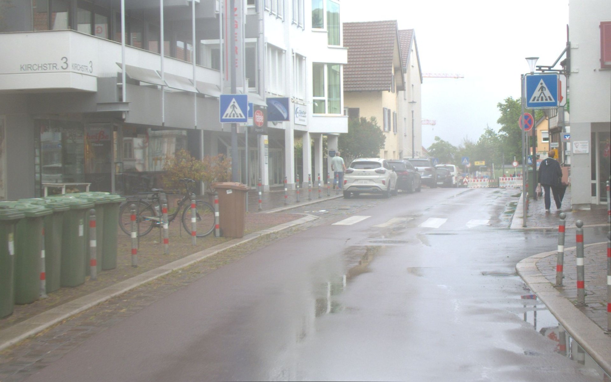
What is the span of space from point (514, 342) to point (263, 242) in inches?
460

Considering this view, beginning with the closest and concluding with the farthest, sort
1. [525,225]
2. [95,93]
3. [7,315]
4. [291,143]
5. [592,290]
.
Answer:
[7,315] < [592,290] < [525,225] < [95,93] < [291,143]

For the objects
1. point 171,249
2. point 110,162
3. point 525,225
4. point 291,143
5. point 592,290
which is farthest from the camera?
point 291,143

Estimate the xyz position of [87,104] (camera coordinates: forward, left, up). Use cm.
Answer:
(2814, 556, 212)

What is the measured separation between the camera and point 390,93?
72.5 m

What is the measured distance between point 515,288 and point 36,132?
17833mm

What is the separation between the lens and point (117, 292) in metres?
12.6

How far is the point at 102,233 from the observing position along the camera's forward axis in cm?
1367

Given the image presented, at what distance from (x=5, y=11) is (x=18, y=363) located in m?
21.5

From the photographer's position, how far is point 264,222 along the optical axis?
86.4 ft

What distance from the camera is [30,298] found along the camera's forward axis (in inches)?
448

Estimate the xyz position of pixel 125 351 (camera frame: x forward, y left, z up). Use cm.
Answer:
(897, 146, -135)

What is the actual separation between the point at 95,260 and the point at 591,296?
20.7 ft

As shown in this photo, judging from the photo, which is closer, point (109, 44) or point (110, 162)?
point (109, 44)

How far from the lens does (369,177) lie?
41.3m

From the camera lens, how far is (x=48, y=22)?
31498mm

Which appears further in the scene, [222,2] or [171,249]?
[222,2]

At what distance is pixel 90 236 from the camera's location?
43.5ft

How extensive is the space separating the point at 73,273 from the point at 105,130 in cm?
1900

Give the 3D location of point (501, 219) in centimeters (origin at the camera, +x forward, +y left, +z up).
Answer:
(2896, -527, -84)

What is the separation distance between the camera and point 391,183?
41.2 metres

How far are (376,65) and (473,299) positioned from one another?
2428 inches

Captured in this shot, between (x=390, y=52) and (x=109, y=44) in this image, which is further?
(x=390, y=52)
